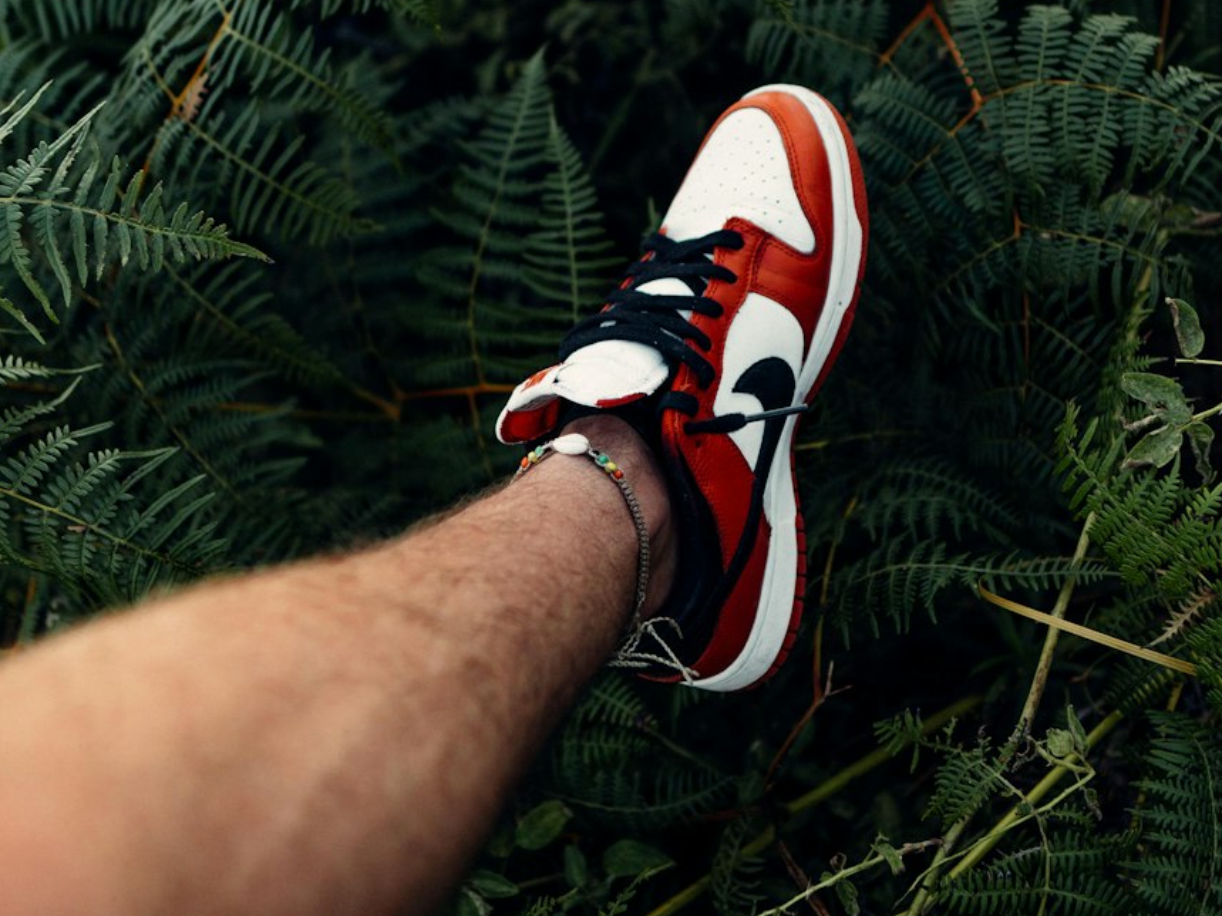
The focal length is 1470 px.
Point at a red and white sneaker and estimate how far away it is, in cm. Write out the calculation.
Pixel: (724, 369)
Opposite edges: (682, 676), (771, 83)
Size in pixels = √((771 − 682)² + (676 − 83)²) = 600 px
Actual size ≈ 27.7 cm
Distance from the camera = focal length × actual size ÷ size in pixels = 1470 × 27.7 ÷ 600 = 67.9 cm
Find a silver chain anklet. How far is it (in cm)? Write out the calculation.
Pixel: (630, 501)
Opposite edges: (569, 433), (642, 633)
Size in pixels = √((642 − 569)² + (633 − 433)²) = 213 px
Actual size ≈ 8.9 cm
Distance from the camera = focal length × actual size ÷ size in pixels = 1470 × 8.9 ÷ 213 = 61.4 cm
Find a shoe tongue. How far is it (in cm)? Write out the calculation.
Pixel: (591, 377)
Opposite edges: (498, 437), (693, 299)
Size in pixels = √((693 − 498)² + (437 − 299)²) = 239 px
Actual size ≈ 10.3 cm
Distance from the camera = focal length × actual size ÷ size in pixels = 1470 × 10.3 ÷ 239 = 63.4 cm
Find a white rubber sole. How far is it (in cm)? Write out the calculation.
Pixel: (811, 369)
Opposite edges: (756, 680), (832, 113)
Size in pixels = √((832 − 756)² + (680 − 113)²) = 572 px
Actual size ≈ 26.4 cm
Distance from the camera = focal length × actual size ÷ size in pixels = 1470 × 26.4 ÷ 572 = 67.8 cm
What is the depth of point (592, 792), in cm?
66.2
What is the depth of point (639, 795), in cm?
66.0
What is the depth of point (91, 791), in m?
0.385
